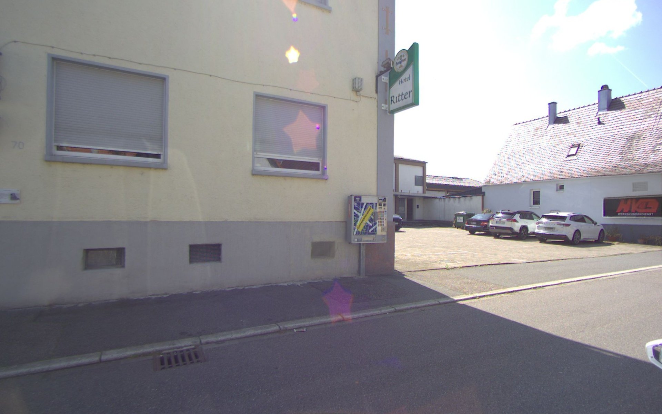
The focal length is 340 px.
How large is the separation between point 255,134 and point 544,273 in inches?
309

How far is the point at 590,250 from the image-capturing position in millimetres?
14176

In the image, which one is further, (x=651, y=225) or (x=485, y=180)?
(x=485, y=180)

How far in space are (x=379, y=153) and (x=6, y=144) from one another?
6.80 metres

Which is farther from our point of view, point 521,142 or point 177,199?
point 521,142

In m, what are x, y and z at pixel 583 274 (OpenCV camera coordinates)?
(6.47, 1.60, 8.78)

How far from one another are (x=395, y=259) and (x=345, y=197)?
3.60 m

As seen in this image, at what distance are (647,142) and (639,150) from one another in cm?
54

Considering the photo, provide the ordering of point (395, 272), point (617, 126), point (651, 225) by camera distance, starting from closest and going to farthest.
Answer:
point (395, 272), point (651, 225), point (617, 126)

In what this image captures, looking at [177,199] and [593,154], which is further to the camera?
[593,154]

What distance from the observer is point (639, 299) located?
245 inches

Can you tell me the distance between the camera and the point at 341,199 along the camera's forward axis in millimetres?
7812

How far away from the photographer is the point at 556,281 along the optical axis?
25.7 ft

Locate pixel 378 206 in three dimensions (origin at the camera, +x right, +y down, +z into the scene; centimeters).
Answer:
(101, -6, 774)

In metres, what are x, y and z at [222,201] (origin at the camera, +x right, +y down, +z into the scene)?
(-2.14, -0.14, 6.52)

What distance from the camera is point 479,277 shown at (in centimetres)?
793

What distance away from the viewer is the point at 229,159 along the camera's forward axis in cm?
659

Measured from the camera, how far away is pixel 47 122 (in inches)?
210

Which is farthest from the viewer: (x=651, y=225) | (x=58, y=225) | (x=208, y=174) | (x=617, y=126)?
(x=617, y=126)

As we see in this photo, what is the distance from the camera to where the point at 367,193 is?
8.08m

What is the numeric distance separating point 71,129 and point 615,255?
1656cm

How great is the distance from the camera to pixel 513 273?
338 inches

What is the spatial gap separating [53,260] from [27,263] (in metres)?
0.31
